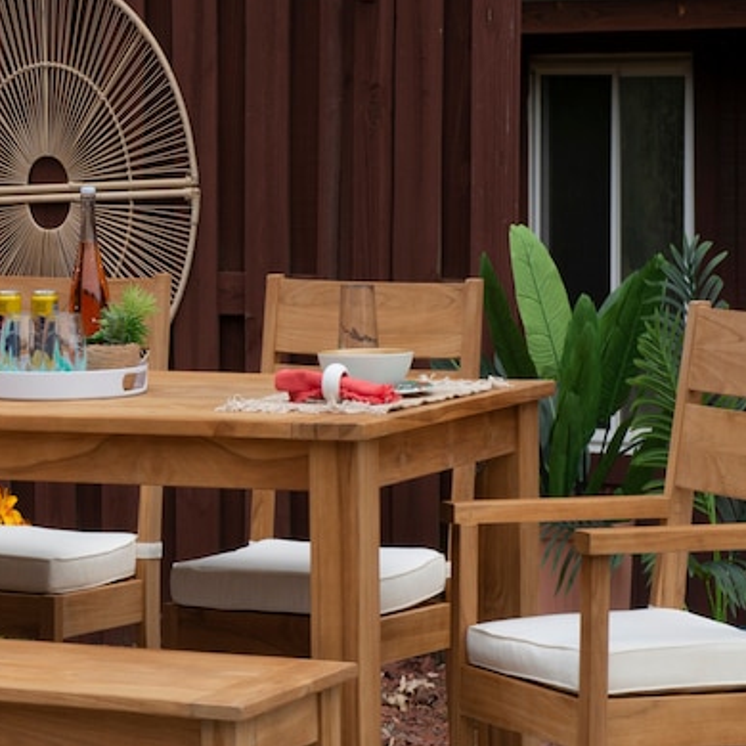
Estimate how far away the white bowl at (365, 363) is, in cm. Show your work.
Edges: (319, 362), (411, 367)
Real size ≈ 16.5 cm
Size in the image = √((411 − 319)² + (367 − 362)²) = 92 px
Focal length ≈ 2830 px
Depth = focal length × real size / size in the image = 2830 × 16.5 / 92 = 507.6 cm
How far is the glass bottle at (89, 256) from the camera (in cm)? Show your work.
Edges: (94, 185), (80, 335)
Real size ≈ 28.5 cm
Size in the image = √((94 − 80)² + (335 − 185)²) = 151 px
Depth = focal length × real size / size in the image = 2830 × 28.5 / 151 = 534.1 cm
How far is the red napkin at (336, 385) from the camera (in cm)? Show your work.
Edges: (274, 384), (396, 388)
Real size ≈ 21.6 cm
Size in the image = √((396 − 274)² + (388 − 384)²) = 122 px
Depth = focal length × real size / size in the image = 2830 × 21.6 / 122 = 501.0 cm
